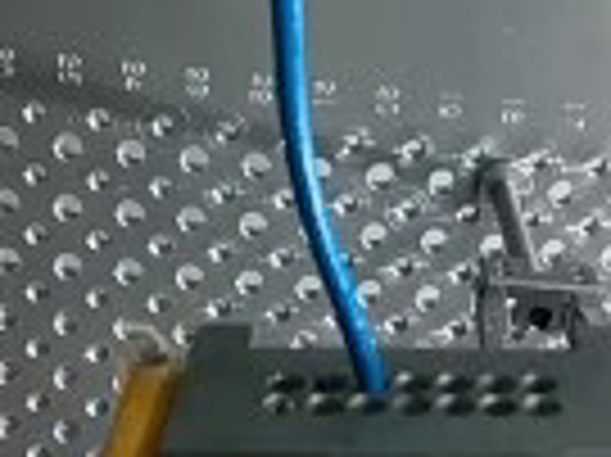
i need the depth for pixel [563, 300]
32.2cm
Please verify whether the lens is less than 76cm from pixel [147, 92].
yes
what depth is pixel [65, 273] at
45.8cm
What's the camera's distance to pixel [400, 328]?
45.8cm
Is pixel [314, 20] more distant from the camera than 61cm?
no
